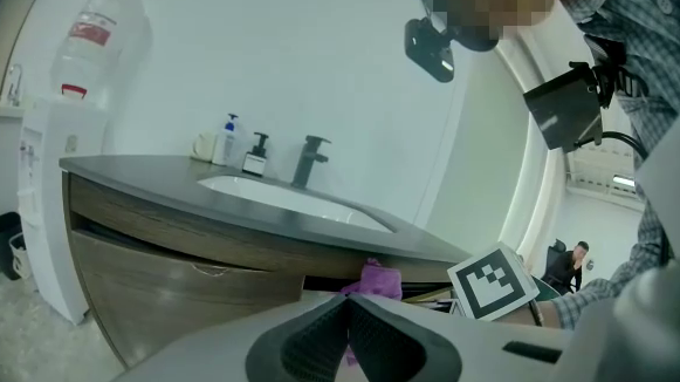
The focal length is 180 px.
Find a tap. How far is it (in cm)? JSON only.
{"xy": [308, 157], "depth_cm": 56.7}
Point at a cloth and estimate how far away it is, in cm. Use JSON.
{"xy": [372, 279], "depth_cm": 22.6}
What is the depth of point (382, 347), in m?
0.072
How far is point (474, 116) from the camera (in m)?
1.029
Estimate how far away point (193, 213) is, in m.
0.161
